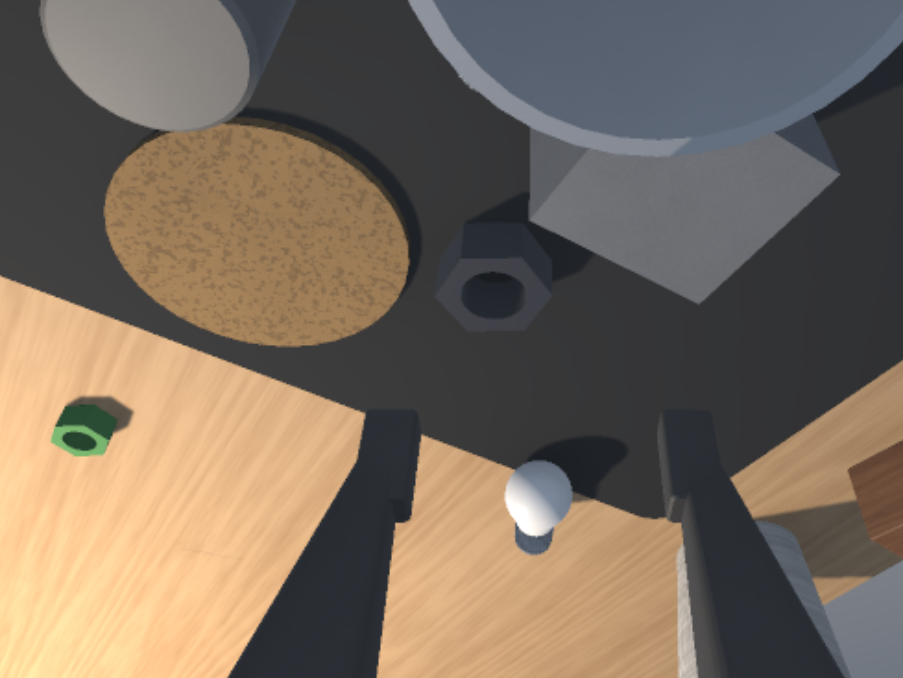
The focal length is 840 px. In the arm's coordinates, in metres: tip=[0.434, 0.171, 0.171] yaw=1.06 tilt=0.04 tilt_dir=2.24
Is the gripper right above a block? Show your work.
Block: at (678, 202)
Going straight down, the gripper lands at: (536, 80)
Gap right in the picture ≈ 0.033 m
Gap up in the picture ≈ -0.002 m
Picture right, in the arm's axes = (cos(yaw), sin(yaw)) = (cos(1.06), sin(1.06)) = (0.489, 0.872)
Picture up, in the arm's axes = (-sin(yaw), cos(yaw)) = (-0.872, 0.489)
Move = gap right × picture right + gap up × picture up = 0.033 × (0.489, 0.872) + (-0.002) × (-0.872, 0.489) = (0.018, 0.028) m
Goal = tip + move = (0.434, 0.171) + (0.018, 0.028) = (0.452, 0.199) m
Distance to move = √(0.018² + 0.028²) = 0.033 m
Lined up (within 0.02 m)? 0.033 ≥ 0.02, so no
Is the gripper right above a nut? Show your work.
Nut: at (486, 296)
Going straight down, the gripper lands at: (536, 80)
Gap right in the picture ≈ -0.016 m
Gap up in the picture ≈ -0.076 m
Picture right, in the arm's axes = (cos(yaw), sin(yaw)) = (cos(1.06), sin(1.06)) = (0.489, 0.872)
Picture up, in the arm's axes = (-sin(yaw), cos(yaw)) = (-0.872, 0.489)
Move = gap right × picture right + gap up × picture up = -0.016 × (0.489, 0.872) + (-0.076) × (-0.872, 0.489) = (0.058, -0.051) m
Goal = tip + move = (0.434, 0.171) + (0.058, -0.051) = (0.492, 0.120) m
Distance to move = √(0.058² + (-0.051)²) = 0.077 m
Lined up (within 0.02 m)? 0.077 ≥ 0.02, so no
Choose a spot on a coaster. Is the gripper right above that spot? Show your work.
Coaster: at (257, 231)
Going straight down, the gripper lands at: (536, 80)
Gap right in the picture ≈ -0.086 m
Gap up in the picture ≈ -0.051 m
Picture right, in the arm's axes = (cos(yaw), sin(yaw)) = (cos(1.06), sin(1.06)) = (0.489, 0.872)
Picture up, in the arm's axes = (-sin(yaw), cos(yaw)) = (-0.872, 0.489)
Move = gap right × picture right + gap up × picture up = -0.086 × (0.489, 0.872) + (-0.051) × (-0.872, 0.489) = (0.002, -0.100) m
Goal = tip + move = (0.434, 0.171) + (0.002, -0.100) = (0.436, 0.071) m
Distance to move = √(0.002² + (-0.100)²) = 0.100 m
Lined up (within 0.02 m)? 0.100 ≥ 0.02, so no
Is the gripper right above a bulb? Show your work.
Bulb: at (538, 503)
Going straight down, the gripper lands at: (536, 80)
Gap right in the picture ≈ 0.002 m
Gap up in the picture ≈ -0.175 m
Picture right, in the arm's axes = (cos(yaw), sin(yaw)) = (cos(1.06), sin(1.06)) = (0.489, 0.872)
Picture up, in the arm's axes = (-sin(yaw), cos(yaw)) = (-0.872, 0.489)
Move = gap right × picture right + gap up × picture up = 0.002 × (0.489, 0.872) + (-0.175) × (-0.872, 0.489) = (0.154, -0.084) m
Goal = tip + move = (0.434, 0.171) + (0.154, -0.084) = (0.588, 0.087) m
Distance to move = √(0.154² + (-0.084)²) = 0.175 m
Lined up (within 0.02 m)? 0.175 ≥ 0.02, so no
